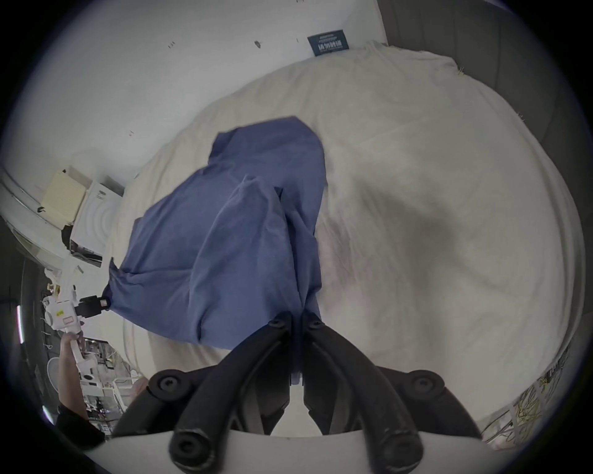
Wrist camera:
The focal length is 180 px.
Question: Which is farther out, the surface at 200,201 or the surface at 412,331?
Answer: surface at 200,201

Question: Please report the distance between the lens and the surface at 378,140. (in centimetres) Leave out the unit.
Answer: 20.7

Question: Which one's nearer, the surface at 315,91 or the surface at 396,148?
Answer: surface at 396,148

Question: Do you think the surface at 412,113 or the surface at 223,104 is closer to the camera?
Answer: surface at 412,113

